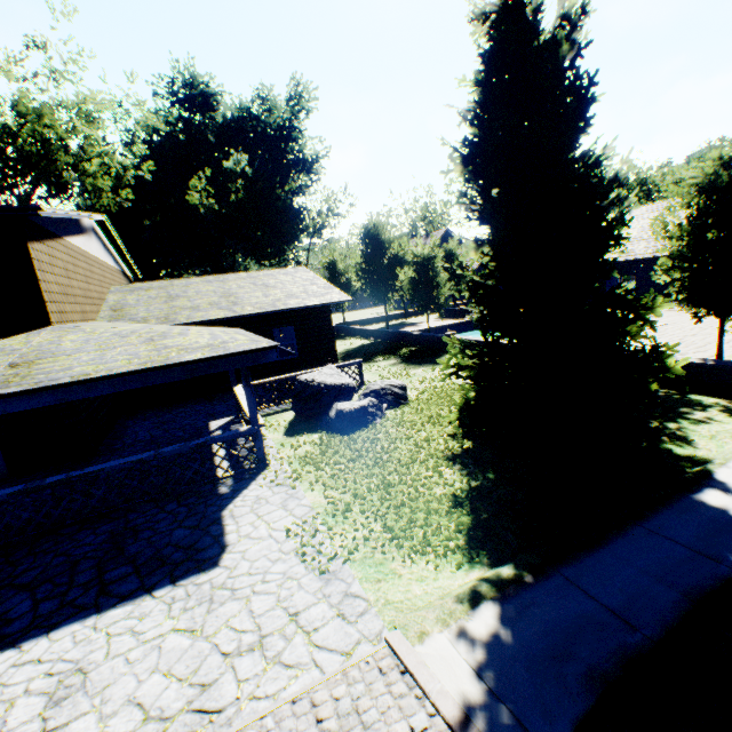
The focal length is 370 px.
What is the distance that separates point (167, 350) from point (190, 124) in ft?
195

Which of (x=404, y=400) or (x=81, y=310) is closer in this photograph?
(x=404, y=400)

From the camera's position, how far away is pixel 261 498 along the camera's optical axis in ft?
24.6

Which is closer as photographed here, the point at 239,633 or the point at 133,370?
the point at 239,633

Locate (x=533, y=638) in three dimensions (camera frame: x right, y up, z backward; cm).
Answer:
(176, -287, -385)

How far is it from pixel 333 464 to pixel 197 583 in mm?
3588

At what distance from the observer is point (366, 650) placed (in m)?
4.06

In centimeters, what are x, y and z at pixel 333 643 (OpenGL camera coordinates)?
(-37, -317, -419)

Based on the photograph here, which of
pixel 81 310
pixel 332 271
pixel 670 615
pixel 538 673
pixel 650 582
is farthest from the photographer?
pixel 332 271

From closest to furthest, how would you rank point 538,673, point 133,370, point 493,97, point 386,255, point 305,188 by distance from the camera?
1. point 538,673
2. point 133,370
3. point 493,97
4. point 386,255
5. point 305,188

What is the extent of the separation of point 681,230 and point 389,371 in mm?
10887

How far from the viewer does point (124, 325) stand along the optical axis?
41.2 ft

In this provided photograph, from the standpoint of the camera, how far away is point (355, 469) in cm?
814

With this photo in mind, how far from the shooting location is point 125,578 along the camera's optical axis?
5691 mm

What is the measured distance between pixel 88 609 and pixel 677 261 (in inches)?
589

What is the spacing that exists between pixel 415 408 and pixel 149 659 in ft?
27.9

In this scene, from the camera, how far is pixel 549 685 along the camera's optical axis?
11.1 ft

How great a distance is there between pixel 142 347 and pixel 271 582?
5.81 metres

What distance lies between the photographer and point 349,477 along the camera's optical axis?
779cm

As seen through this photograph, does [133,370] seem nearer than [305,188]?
Yes

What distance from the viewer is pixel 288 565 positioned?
550 centimetres

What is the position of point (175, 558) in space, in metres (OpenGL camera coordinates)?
(-3.12, -3.16, -5.99)

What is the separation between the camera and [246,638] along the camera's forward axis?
4391 millimetres
